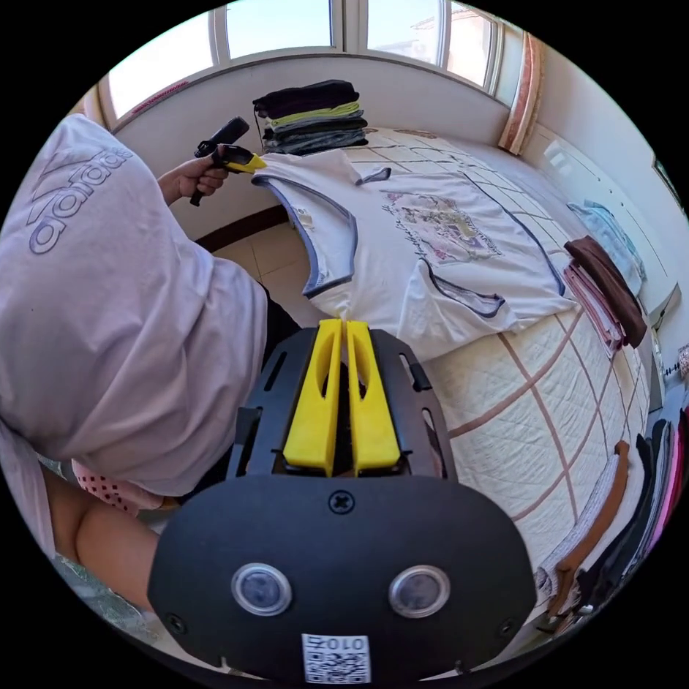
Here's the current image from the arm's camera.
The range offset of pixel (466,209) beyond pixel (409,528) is 0.358 m.
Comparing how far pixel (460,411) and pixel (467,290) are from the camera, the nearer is pixel (460,411).
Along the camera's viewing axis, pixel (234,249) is 1.178 m out.
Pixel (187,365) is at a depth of 0.178 m.
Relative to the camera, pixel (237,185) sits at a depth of 0.906 m.
